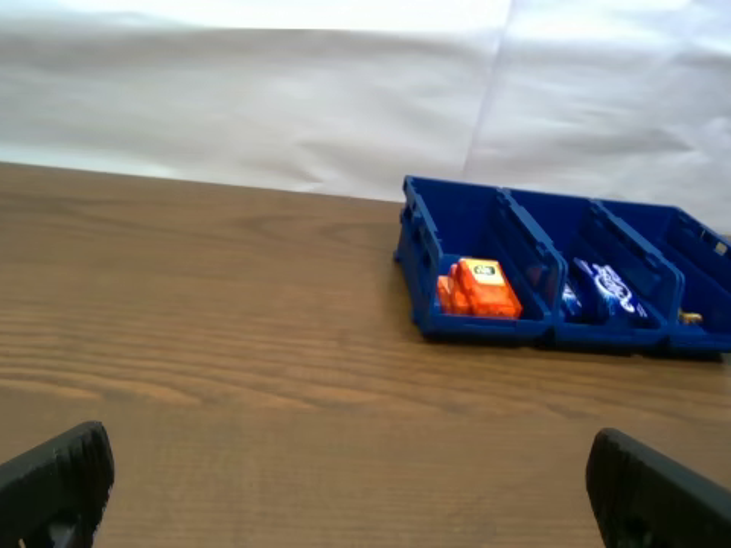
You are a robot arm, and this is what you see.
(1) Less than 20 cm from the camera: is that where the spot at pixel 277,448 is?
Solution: Nope
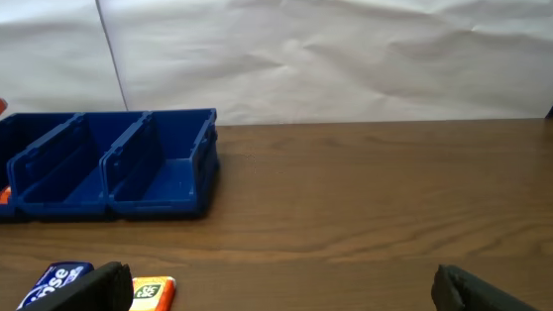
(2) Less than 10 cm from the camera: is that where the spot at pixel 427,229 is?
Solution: Nope
